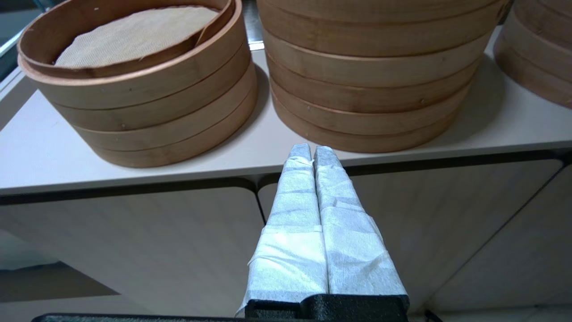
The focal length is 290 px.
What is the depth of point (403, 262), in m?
0.676
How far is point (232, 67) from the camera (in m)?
0.366
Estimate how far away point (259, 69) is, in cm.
50.8
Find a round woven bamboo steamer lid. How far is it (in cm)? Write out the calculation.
Position in the image: (332, 37)
Endpoints: (265, 28), (493, 28)
Span in the image = 493 - 265 = 228 px
Real span ≈ 22.8 cm
Distance = focal length · real span / span in the image = 290 · 22.8 / 228 = 29.0 cm
